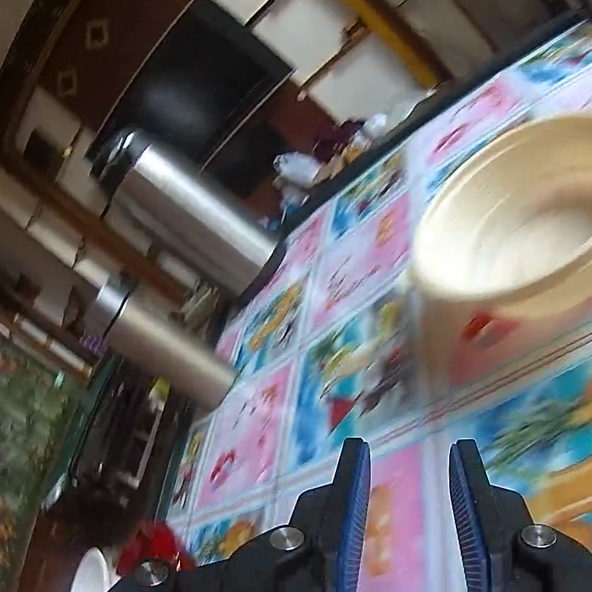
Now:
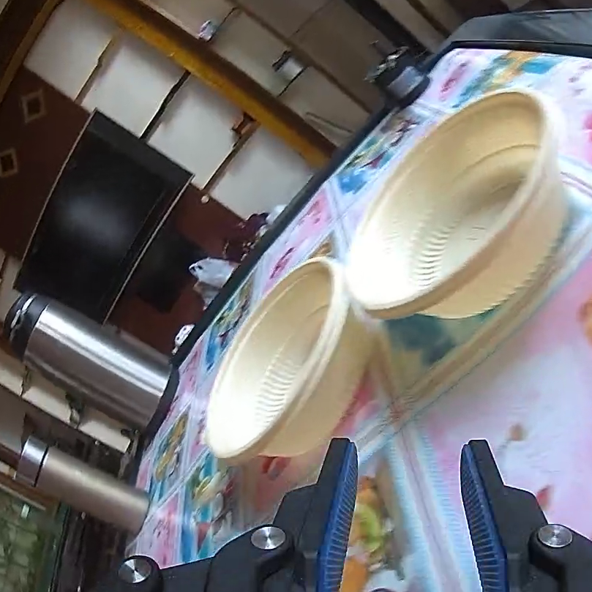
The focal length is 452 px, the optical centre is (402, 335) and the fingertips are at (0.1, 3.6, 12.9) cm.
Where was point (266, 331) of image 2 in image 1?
[489, 178]
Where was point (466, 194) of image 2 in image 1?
out of view
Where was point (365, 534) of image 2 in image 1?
out of view
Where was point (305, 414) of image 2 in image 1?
out of view
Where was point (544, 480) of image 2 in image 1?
out of view
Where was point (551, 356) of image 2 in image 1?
out of view
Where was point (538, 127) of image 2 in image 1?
out of view
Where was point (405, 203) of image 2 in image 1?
out of view
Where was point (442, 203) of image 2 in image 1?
out of view
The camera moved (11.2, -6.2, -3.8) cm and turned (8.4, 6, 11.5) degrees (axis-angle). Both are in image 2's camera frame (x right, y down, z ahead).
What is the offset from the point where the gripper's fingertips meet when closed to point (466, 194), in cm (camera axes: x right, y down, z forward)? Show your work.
In image 1: out of view, so can't triangulate
Depth ≈ 27.6 cm
Right of the camera ≈ 4.1 cm
Down from the camera ≈ -9.0 cm
From the fingertips = (right, down, depth) - fingertips = (4.1, -9.0, 27.6) - (0.1, 3.6, 12.9) = (4.0, -12.6, 14.7) cm
Between the fingers? no
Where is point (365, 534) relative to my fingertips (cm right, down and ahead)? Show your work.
In image 1: out of view, so can't triangulate
Depth ≈ 20.3 cm
Right of the camera ≈ -1.8 cm
Down from the camera ≈ 9.7 cm
From the fingertips = (right, down, depth) - fingertips = (-1.8, 9.7, 20.3) - (0.1, 3.6, 12.9) = (-1.9, 6.1, 7.4) cm
Between the fingers? no
